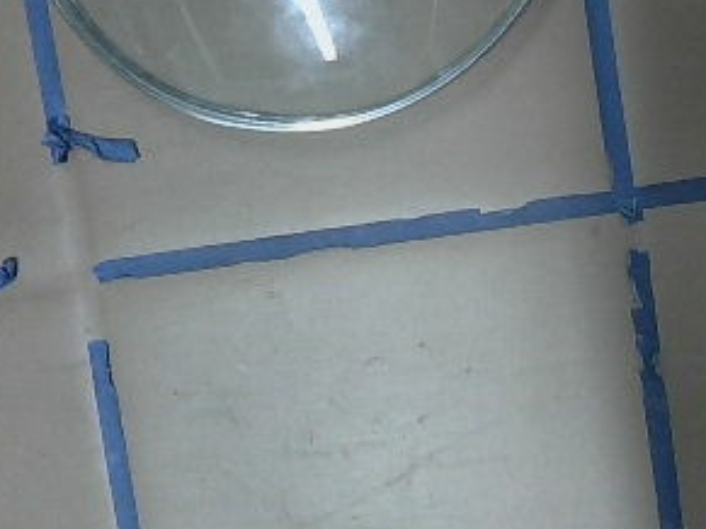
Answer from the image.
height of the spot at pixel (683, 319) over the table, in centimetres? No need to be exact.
0
